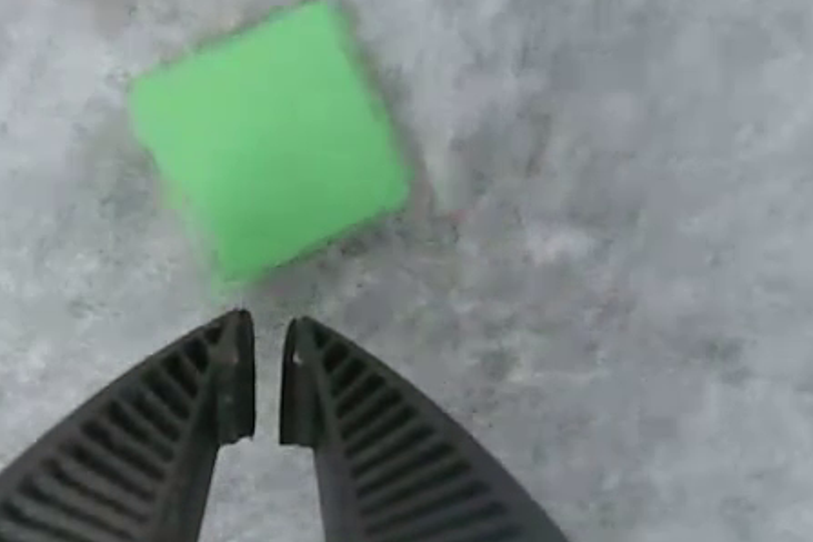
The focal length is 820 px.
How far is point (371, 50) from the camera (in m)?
0.140
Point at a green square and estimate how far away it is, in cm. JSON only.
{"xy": [268, 135], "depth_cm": 13.0}
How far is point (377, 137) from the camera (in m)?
0.131
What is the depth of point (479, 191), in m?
0.143
